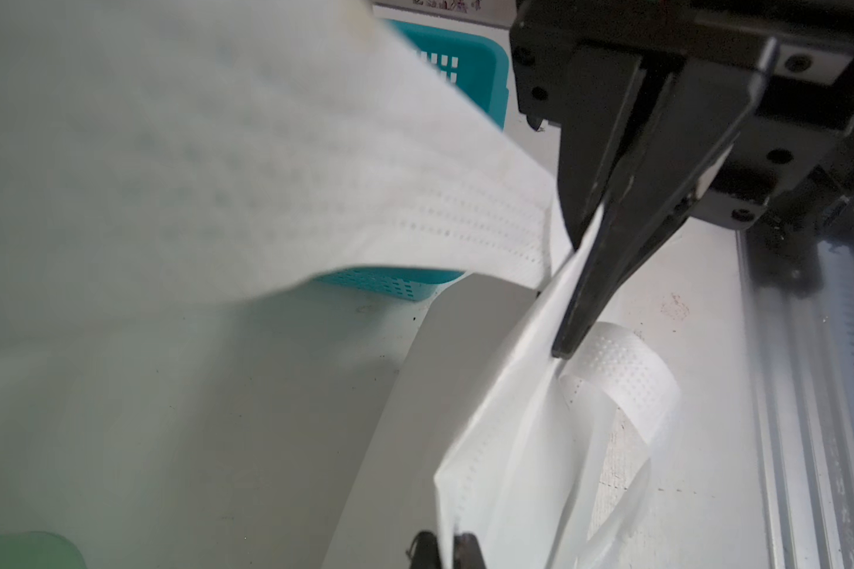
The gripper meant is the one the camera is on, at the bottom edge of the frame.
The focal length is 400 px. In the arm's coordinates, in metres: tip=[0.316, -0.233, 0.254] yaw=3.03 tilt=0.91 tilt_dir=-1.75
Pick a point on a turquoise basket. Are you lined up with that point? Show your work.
Turquoise basket: pixel (469, 61)
Spot straight below the gripper: (430, 534)
Offset right in the picture ≈ 0.030 m
Offset up in the picture ≈ 0.402 m
Picture right, in the arm's axes = (cos(yaw), sin(yaw)) = (cos(3.03), sin(3.03)) = (-0.994, 0.111)
Picture up, in the arm's axes = (-sin(yaw), cos(yaw)) = (-0.111, -0.994)
Move = offset right × picture right + offset up × picture up = 0.030 × (-0.994, 0.111) + 0.402 × (-0.111, -0.994) = (-0.074, -0.396) m
New position = tip + move = (0.316, -0.233) + (-0.074, -0.396) = (0.242, -0.629) m
Distance to move = √((-0.074)² + (-0.396)²) = 0.403 m
Lined up (within 0.02 m)? 0.403 ≥ 0.02, so no
